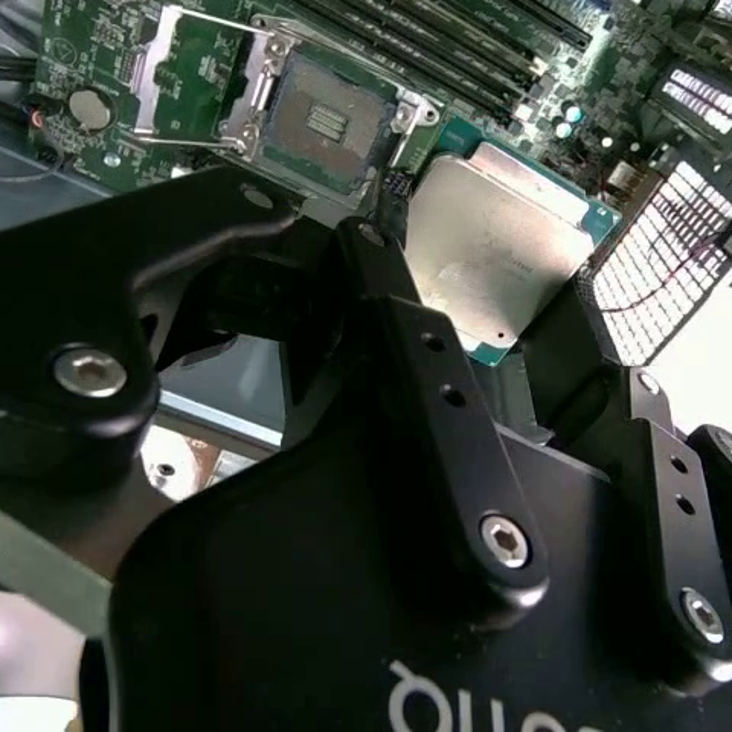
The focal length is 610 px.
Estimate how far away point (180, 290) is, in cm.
9.0
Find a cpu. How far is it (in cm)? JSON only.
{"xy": [499, 243], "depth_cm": 14.6}
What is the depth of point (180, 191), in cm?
9.6
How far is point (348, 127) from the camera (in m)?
0.324
